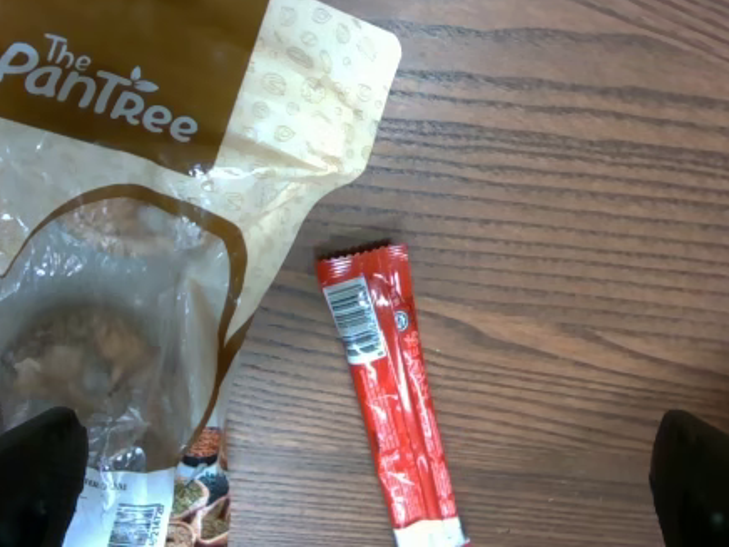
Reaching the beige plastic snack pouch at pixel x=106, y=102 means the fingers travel 6.9cm to the left, 4.3cm up and 7.9cm forward.
